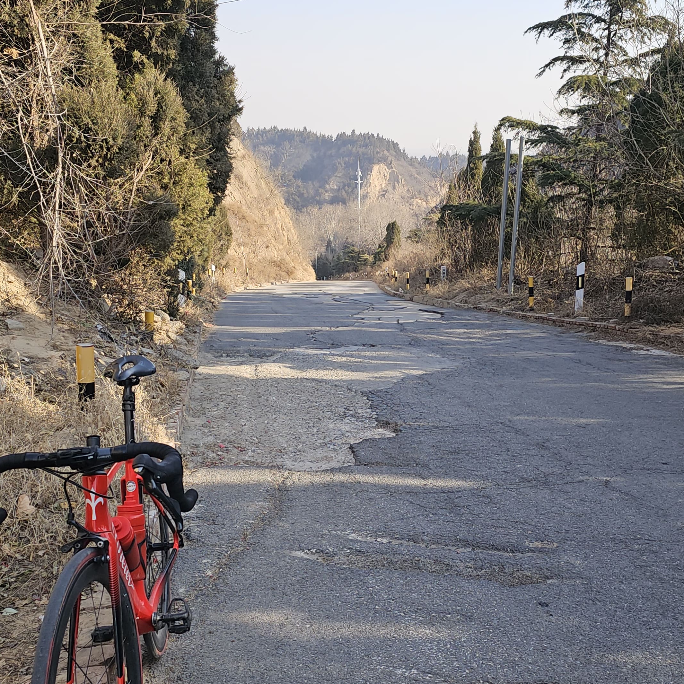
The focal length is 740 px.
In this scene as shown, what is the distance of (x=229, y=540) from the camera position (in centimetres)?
475

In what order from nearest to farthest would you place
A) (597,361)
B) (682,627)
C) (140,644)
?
(140,644)
(682,627)
(597,361)

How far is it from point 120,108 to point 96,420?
5.25 metres

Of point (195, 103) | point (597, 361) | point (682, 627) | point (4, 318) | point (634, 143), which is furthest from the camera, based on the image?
point (634, 143)

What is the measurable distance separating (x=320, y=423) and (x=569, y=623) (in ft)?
15.5

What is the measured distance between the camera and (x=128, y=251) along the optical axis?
34.8 ft

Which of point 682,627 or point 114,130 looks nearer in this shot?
point 682,627

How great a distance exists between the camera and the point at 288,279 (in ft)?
232

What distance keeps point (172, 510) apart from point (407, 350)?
36.5 feet

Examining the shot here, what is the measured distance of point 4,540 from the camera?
4.23m

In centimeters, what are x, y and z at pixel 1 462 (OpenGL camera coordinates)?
(-93, -33, -204)

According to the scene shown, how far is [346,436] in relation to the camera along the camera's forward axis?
7.41 m

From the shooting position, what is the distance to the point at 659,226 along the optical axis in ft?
66.2

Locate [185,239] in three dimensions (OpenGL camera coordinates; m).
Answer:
(-2.88, 1.88, -13.95)

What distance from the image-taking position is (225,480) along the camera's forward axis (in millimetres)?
6034

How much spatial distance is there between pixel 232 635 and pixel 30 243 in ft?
24.6

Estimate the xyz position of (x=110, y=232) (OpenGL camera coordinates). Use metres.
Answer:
(-3.05, 1.44, -10.04)

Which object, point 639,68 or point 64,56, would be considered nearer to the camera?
point 64,56

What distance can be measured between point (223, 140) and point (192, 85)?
460cm

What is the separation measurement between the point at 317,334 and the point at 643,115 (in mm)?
10706

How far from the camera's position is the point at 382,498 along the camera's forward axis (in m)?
5.51

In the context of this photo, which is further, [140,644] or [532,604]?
[532,604]

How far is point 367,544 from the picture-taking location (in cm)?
463
